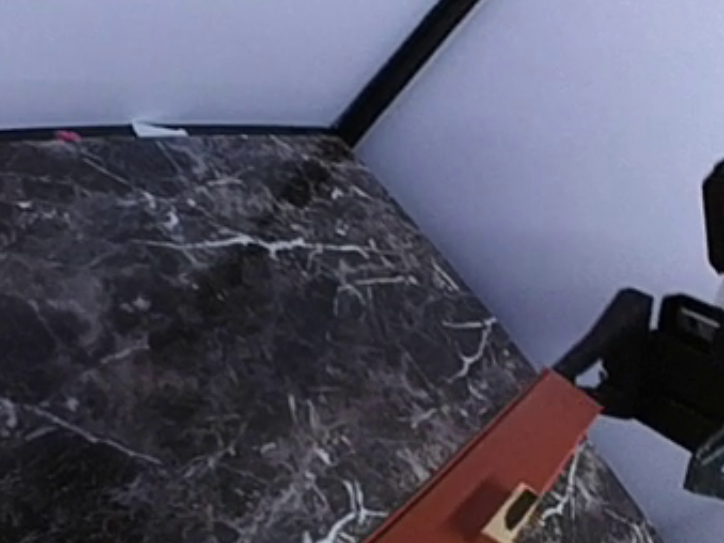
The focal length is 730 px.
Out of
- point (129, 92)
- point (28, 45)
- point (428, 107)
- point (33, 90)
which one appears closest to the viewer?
point (28, 45)

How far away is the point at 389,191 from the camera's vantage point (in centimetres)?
97.0

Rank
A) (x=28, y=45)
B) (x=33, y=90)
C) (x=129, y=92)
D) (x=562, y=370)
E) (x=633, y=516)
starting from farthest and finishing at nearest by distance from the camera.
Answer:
1. (x=633, y=516)
2. (x=129, y=92)
3. (x=33, y=90)
4. (x=28, y=45)
5. (x=562, y=370)

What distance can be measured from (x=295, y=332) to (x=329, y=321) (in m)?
0.048

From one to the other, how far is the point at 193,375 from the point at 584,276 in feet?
1.783

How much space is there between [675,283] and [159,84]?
1.960ft

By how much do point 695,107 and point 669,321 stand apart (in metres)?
0.513

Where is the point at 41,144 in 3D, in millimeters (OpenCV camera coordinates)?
(-248, -105, 533)

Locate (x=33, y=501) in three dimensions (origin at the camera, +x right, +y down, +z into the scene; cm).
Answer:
(-16.7, 11.5, 33.3)

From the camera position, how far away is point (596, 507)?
0.704 m

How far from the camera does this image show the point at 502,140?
88.6cm

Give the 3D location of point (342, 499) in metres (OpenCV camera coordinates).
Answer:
(-0.012, 0.154, 0.482)

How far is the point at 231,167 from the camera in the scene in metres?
0.689

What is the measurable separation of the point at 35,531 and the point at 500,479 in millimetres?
243

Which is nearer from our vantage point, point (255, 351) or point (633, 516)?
point (255, 351)

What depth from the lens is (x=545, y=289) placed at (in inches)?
34.75

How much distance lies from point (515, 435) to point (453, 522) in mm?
62

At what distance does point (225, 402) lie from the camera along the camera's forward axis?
47.3 cm

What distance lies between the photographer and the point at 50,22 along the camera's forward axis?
1.607 feet

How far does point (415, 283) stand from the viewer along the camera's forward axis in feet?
2.521

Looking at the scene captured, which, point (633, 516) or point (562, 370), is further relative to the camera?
point (633, 516)

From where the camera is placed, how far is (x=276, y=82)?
0.784 metres

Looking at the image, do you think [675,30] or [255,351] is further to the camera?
[675,30]
